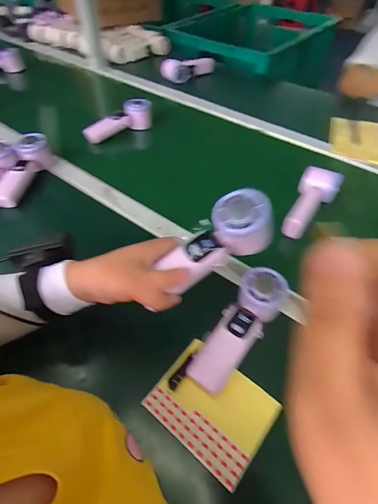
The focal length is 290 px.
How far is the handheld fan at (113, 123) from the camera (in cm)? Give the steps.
Endpoints: (82, 131), (151, 111)
True size: about 17.9 cm
Apparent size = sqrt((151 - 82)^2 + (131 - 111)^2) = 72 px
Depth = focal length * true size / apparent size = 290 * 17.9 / 72 = 72.1 cm
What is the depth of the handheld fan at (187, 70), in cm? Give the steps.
Endpoints: (159, 71), (213, 70)
True size: about 17.5 cm
Apparent size = sqrt((213 - 159)^2 + (71 - 70)^2) = 54 px
Depth = focal length * true size / apparent size = 290 * 17.5 / 54 = 94.0 cm
